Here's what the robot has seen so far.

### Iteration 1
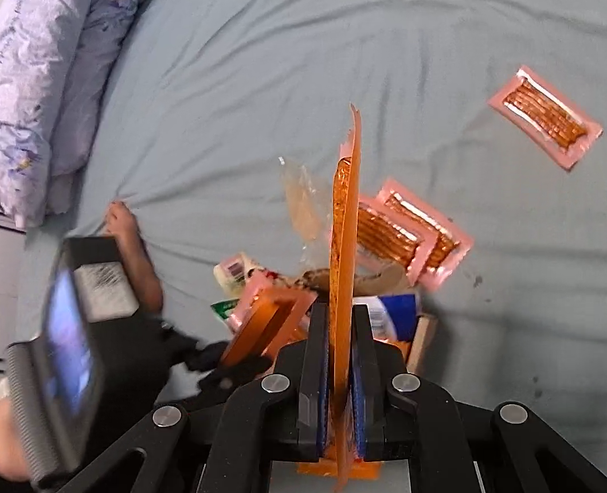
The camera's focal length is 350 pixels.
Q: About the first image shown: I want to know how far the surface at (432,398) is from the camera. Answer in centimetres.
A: 7.1 cm

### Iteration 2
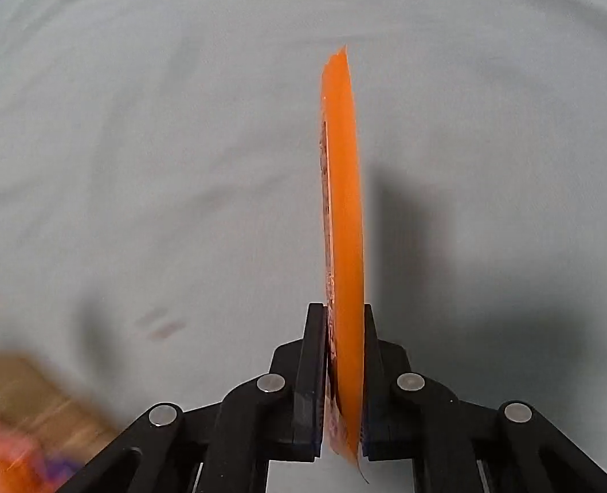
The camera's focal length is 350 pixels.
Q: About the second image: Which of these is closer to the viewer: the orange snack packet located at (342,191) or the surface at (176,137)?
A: the orange snack packet located at (342,191)
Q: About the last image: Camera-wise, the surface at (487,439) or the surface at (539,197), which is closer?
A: the surface at (487,439)
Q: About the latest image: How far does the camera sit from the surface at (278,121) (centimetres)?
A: 16.4 cm
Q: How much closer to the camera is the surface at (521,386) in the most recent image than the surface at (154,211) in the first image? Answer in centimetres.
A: 44.4 cm
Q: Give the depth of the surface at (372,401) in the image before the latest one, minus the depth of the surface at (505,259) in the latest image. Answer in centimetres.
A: -5.2 cm
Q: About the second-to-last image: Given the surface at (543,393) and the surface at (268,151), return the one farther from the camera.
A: the surface at (268,151)
